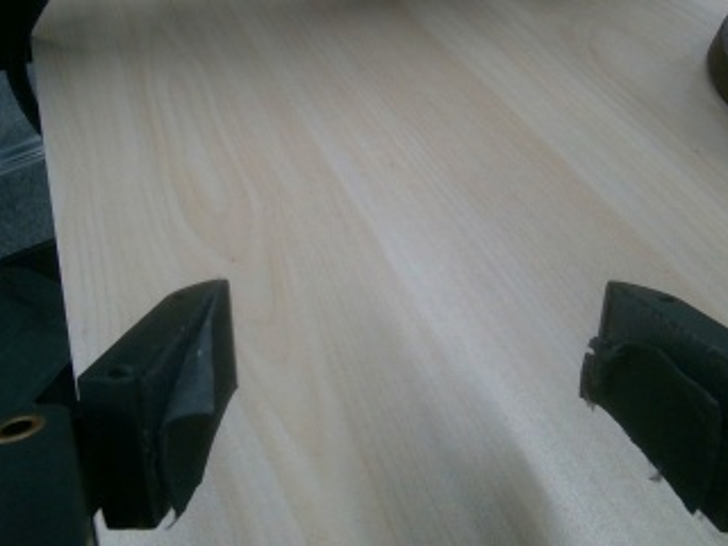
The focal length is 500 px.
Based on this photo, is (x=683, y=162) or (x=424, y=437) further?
(x=683, y=162)

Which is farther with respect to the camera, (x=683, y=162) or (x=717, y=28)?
(x=717, y=28)

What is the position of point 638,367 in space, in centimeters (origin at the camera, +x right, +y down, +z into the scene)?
(4.7, 1.6, 8.4)

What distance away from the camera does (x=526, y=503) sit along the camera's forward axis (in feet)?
0.41

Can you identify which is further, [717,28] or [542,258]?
[717,28]

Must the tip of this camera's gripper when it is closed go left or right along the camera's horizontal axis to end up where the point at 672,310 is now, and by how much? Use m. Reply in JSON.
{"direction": "right", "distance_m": 0.042}

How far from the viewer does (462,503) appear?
0.13 m

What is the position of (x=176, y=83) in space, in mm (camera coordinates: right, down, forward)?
(-91, -92, 239)

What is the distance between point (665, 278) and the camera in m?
0.16

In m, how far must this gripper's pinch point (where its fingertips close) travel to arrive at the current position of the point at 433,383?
0.04

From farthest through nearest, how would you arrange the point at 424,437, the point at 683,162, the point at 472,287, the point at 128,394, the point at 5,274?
the point at 5,274 → the point at 683,162 → the point at 472,287 → the point at 424,437 → the point at 128,394

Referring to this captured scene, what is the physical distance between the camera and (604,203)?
17.8 cm

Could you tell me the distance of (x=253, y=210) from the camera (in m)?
0.19

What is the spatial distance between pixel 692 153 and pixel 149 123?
0.746 feet

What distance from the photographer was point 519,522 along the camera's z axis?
124 mm

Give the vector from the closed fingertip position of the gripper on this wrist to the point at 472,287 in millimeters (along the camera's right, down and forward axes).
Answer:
(26, -2, 51)

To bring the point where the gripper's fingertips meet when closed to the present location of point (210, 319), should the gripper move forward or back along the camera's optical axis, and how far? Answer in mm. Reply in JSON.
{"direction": "back", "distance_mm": 27}

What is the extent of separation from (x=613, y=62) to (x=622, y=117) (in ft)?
0.12

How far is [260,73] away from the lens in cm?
23.8

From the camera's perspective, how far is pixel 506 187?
0.19m

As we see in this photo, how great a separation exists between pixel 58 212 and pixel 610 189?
0.703 feet

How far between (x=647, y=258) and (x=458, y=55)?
0.427 ft

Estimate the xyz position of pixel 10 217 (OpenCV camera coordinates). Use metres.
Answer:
(-0.709, -0.112, 0.991)

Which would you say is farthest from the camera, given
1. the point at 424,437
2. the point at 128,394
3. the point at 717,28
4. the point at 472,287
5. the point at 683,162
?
the point at 717,28

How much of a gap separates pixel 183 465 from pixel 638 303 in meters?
0.08

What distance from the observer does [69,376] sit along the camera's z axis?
0.958 ft

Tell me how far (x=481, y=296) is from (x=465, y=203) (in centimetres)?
4.0
